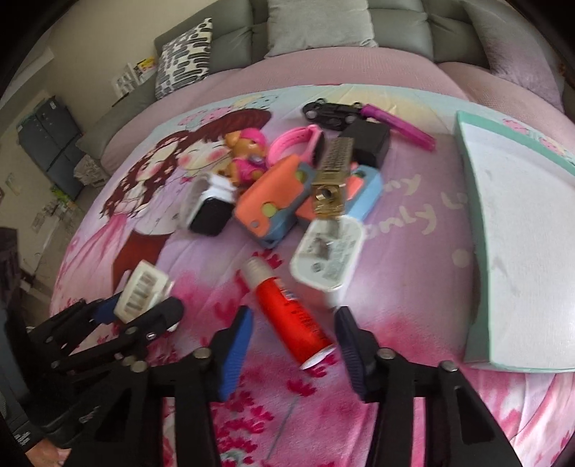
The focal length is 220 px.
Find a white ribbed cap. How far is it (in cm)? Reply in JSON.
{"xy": [256, 271], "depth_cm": 13.3}
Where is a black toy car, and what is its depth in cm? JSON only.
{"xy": [320, 112], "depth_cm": 19.9}
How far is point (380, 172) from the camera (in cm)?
16.9
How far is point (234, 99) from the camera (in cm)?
35.2
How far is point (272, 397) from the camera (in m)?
0.107
